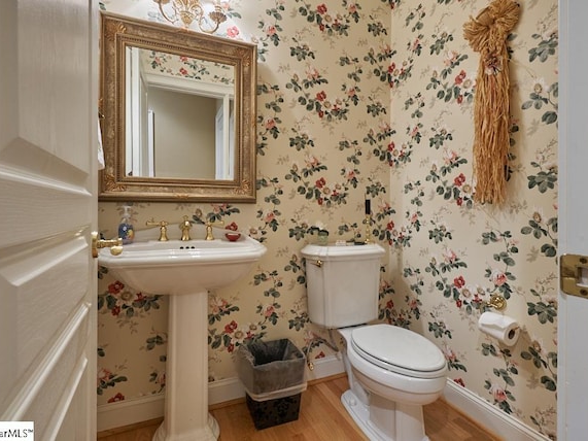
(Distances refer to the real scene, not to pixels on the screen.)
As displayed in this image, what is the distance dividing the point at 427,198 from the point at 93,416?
169 cm

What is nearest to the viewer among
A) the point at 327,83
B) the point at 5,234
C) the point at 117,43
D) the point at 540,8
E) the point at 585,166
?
the point at 5,234

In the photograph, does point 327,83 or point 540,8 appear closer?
point 540,8

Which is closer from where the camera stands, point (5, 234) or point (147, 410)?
point (5, 234)

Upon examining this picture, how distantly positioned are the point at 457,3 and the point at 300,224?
1419 millimetres

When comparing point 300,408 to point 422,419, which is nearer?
point 422,419

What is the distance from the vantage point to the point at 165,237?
4.65ft

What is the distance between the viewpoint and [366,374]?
1209 mm

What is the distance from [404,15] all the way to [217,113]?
1356 millimetres

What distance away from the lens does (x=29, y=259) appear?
13.2 inches

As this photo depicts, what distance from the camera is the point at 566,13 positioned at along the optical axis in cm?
49

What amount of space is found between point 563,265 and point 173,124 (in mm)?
1564

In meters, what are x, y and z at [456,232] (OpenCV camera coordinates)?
(0.85, 0.06, 1.49)

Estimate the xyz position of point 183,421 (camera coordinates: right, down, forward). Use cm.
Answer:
(-47, 86, 126)

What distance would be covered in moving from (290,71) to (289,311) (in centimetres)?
139

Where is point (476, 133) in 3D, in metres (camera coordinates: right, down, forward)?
(0.85, -0.40, 1.32)

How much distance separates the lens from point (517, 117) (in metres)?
1.22

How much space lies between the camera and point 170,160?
4.84ft

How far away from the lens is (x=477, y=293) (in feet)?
4.55

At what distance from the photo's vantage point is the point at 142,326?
56.8 inches

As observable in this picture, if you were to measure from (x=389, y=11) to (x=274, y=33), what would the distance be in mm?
875

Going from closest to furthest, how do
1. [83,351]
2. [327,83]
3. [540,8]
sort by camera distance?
[83,351] < [540,8] < [327,83]

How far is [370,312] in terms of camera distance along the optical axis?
1.64m
